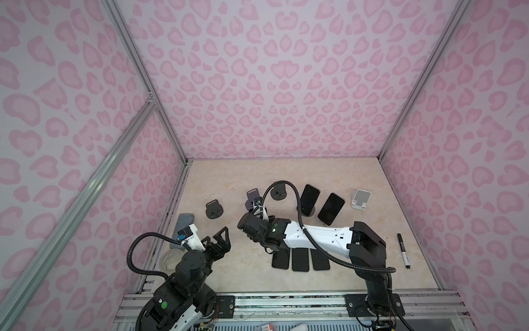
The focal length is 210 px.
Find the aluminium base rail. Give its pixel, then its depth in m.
(265, 306), 0.761 m
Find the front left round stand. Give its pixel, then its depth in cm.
(213, 210), 96.1 cm
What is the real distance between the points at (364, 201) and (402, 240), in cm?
22.4
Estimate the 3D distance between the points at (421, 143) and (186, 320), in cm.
116.3
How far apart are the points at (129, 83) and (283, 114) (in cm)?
65.9
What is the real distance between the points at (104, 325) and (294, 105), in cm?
113.0
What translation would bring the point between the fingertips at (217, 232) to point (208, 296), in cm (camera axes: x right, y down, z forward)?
-0.8, 17.8, -8.3
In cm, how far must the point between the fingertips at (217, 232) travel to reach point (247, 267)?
22.5
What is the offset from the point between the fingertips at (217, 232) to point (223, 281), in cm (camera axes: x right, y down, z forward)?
0.3, 21.2, 7.8
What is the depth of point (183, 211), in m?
1.008
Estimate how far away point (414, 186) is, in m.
1.007
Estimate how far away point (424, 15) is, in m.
0.746
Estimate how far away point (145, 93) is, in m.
0.904
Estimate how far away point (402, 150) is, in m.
1.094
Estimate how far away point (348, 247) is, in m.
0.473
